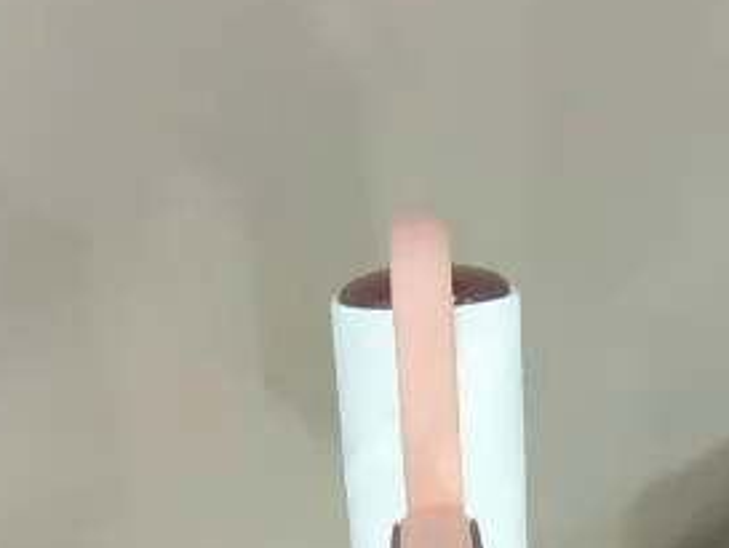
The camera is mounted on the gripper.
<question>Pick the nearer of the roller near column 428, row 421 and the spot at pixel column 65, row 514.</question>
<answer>the roller near column 428, row 421</answer>
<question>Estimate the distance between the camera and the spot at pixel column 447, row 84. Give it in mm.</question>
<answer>357 mm</answer>
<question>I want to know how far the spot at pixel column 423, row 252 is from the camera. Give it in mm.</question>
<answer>178 mm</answer>
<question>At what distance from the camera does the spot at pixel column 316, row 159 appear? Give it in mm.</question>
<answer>350 mm</answer>
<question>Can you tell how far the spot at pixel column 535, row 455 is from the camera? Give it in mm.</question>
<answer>369 mm</answer>
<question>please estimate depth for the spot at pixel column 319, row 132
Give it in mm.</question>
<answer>350 mm</answer>
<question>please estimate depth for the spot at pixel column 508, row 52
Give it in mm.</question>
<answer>361 mm</answer>
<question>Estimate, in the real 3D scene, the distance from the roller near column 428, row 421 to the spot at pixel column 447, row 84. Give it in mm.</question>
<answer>209 mm</answer>
